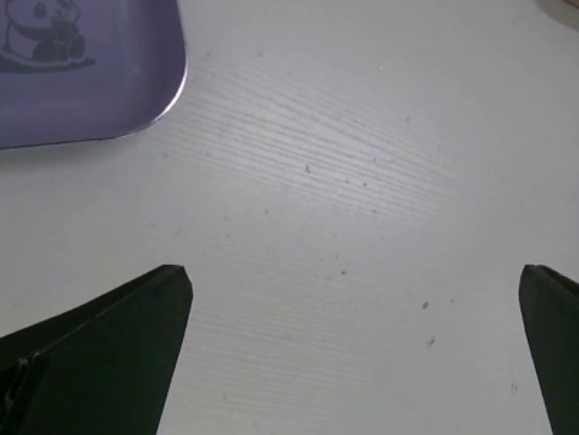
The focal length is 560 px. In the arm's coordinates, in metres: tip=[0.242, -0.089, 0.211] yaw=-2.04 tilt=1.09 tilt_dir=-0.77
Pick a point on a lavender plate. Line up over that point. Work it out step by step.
Lavender plate: pixel (33, 6)
Where the gripper would land: (196, 281)
Gap right in the image ≈ -0.089 m
Gap up in the image ≈ 0.143 m
Image right, in the arm's axes = (cos(yaw), sin(yaw)) = (cos(-2.04), sin(-2.04)) = (-0.452, -0.892)
Image up, in the arm's axes = (-sin(yaw), cos(yaw)) = (0.892, -0.452)
Move = gap right × image right + gap up × image up = -0.089 × (-0.452, -0.892) + 0.143 × (0.892, -0.452) = (0.168, 0.015) m
Goal = tip + move = (0.242, -0.089) + (0.168, 0.015) = (0.410, -0.074) m
Length of the move = √(0.168² + 0.015²) = 0.169 m
Already lined up (within 0.02 m)? 0.169 ≥ 0.02, so no
